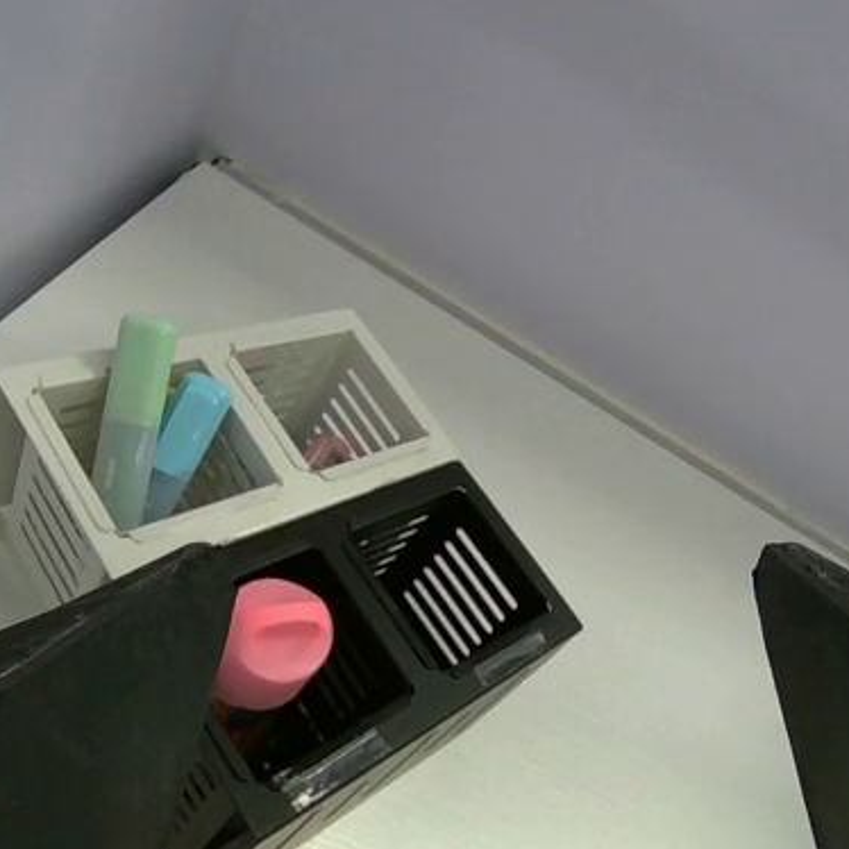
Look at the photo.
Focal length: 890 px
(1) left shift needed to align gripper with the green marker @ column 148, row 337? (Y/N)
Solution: Y
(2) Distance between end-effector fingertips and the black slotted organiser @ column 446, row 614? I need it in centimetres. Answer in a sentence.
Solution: Measured at the fingertips, my distance to the black slotted organiser @ column 446, row 614 is 33.7cm.
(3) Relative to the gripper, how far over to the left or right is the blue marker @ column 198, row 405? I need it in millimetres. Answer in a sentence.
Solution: Measured left/right from the fingertips, the blue marker @ column 198, row 405 sits 136mm to the left.
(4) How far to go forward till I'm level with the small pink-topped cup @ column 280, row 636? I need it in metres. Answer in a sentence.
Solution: The small pink-topped cup @ column 280, row 636 lies ahead of the gripper tips, along the gripper axis, by 0.074m.
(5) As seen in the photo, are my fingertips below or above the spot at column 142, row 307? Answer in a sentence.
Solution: In the photo, the fingertips are below the spot at column 142, row 307.
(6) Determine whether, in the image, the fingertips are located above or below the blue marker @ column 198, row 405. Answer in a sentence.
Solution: In the image, the fingertips are below the blue marker @ column 198, row 405.
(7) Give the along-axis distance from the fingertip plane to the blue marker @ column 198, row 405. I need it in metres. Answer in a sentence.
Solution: In the pointing direction, the distance still to close between the jaws and the blue marker @ column 198, row 405 is 0.181m.
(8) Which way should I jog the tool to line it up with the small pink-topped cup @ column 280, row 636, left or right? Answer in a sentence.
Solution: In this image, the small pink-topped cup @ column 280, row 636 sits on the gripper's left.
